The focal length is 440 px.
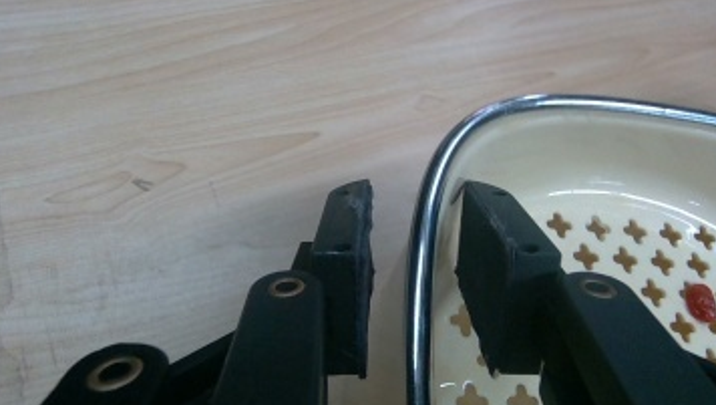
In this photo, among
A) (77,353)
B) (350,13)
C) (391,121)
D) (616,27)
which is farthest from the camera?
(616,27)

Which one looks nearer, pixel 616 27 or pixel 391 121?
pixel 391 121

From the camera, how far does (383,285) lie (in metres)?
0.216

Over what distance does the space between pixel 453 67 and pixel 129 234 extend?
0.708ft

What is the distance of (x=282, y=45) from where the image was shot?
0.274 metres

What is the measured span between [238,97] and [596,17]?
0.286 metres

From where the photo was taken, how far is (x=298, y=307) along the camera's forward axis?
2.71 inches

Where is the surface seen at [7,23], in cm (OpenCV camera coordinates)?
(-19.4, -9.9, 24.9)

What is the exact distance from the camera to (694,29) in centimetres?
35.4

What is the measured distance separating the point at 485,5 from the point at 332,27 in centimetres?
12.2

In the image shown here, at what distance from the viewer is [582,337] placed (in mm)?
62

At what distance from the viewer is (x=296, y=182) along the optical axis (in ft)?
0.765

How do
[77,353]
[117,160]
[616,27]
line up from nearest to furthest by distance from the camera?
[77,353], [117,160], [616,27]

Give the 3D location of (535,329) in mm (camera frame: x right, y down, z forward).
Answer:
(33, 24, 80)

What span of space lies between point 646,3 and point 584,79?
0.425 ft

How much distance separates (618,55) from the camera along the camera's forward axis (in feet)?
1.057

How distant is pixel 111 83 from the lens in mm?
243

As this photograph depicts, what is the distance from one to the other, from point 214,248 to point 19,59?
153 millimetres

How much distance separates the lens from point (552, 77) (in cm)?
29.9

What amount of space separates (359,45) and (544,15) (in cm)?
15.5

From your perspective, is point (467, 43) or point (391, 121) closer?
point (391, 121)

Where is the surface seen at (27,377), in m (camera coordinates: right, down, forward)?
(-0.131, 0.069, 0.177)

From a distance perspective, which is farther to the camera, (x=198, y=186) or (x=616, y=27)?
(x=616, y=27)
